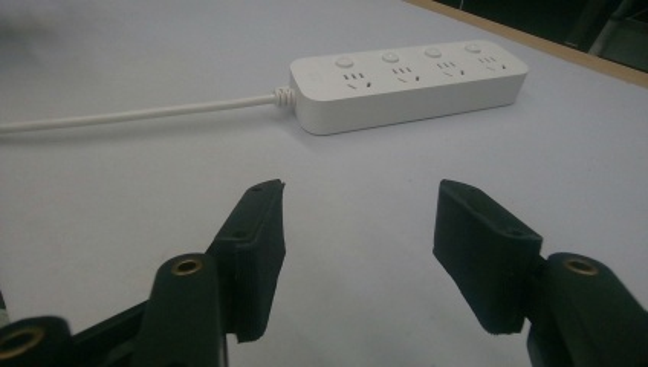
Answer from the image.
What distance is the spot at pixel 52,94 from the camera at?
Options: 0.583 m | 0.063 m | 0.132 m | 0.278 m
0.278 m
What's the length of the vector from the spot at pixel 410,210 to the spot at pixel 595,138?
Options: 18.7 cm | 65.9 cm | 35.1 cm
18.7 cm
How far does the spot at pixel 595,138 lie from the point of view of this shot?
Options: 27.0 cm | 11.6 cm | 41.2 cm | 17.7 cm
27.0 cm
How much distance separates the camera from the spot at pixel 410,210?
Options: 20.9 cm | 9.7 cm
20.9 cm
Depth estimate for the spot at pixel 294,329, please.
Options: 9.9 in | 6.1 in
6.1 in
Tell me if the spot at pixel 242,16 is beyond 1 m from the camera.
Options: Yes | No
No
